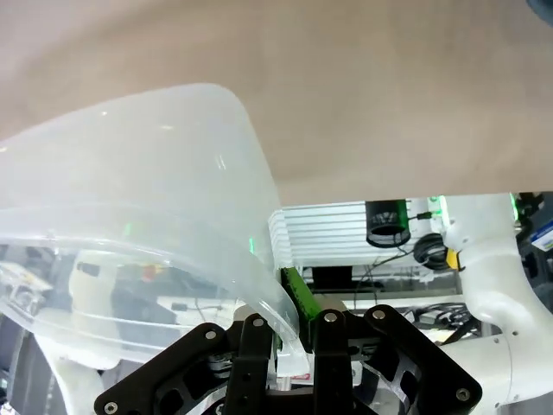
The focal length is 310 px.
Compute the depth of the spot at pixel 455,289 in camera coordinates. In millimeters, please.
780 millimeters
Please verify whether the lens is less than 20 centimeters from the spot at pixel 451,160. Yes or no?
no
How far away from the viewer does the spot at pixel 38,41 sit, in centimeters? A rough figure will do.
21 centimeters
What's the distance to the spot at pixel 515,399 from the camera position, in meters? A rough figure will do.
0.28 meters
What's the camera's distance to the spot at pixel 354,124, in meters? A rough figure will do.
0.28 meters
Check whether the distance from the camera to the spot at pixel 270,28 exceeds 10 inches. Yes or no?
no
